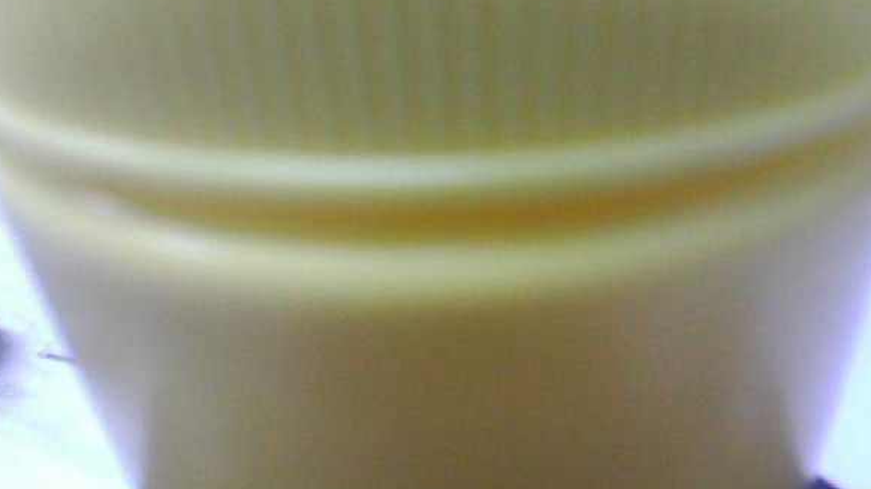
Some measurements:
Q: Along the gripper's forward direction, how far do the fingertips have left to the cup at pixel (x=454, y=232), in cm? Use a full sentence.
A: Projected onto the approach axis, the distance from the fingertips to the cup at pixel (x=454, y=232) comes to 4.3 centimetres.
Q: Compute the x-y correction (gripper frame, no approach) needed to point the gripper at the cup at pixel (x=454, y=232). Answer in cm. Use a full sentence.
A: Aligning the claw with the cup at pixel (x=454, y=232) in the gripper frame takes 0.5 centimetres to the left and 2.1 centimetres up.
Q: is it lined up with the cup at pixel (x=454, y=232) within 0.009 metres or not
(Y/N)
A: N
